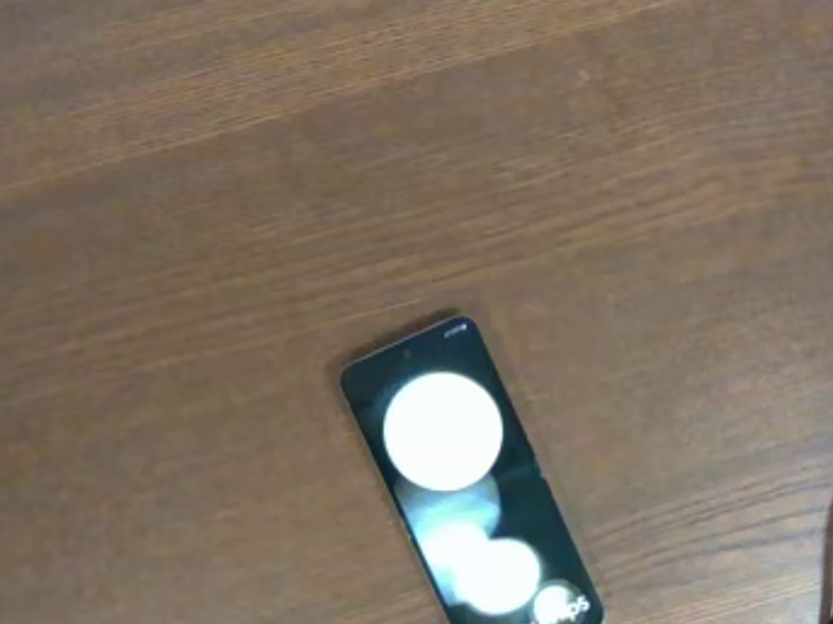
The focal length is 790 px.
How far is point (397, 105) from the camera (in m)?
0.39
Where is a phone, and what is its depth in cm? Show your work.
Pixel: (428, 396)
Endpoints: (406, 526), (539, 466)
Size in pixels = √((539 − 406)² + (526 − 466)²) = 146 px
Physical size ≈ 7.0 cm
Depth = focal length × physical size ÷ size in pixels = 790 × 7.0 ÷ 146 = 37.9 cm
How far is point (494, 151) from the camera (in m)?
0.39
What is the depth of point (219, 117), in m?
0.38
